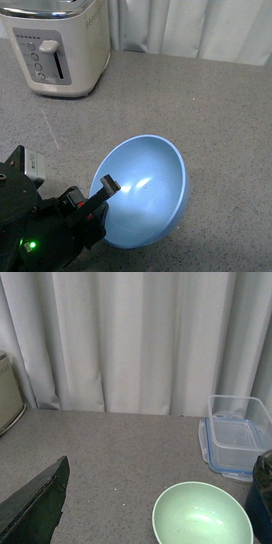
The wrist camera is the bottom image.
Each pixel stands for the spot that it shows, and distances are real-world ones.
I'm wondering how far the point at (26, 440) is from the point at (168, 535).
Answer: 15.7 inches
distance from camera to the point at (168, 535)?
Answer: 13.0 inches
Identify the one closer to the camera: the point at (26, 440) or the point at (79, 498).
Answer: The point at (79, 498)
How far does the green bowl at (203, 515) lie from the point of view of this shot?
Answer: 13.9 inches
In the actual world, the green bowl at (203, 515) is how far from the point at (42, 436)?
Answer: 16.1 inches
please estimate depth for the point at (194, 378)
Answer: 22.7 inches
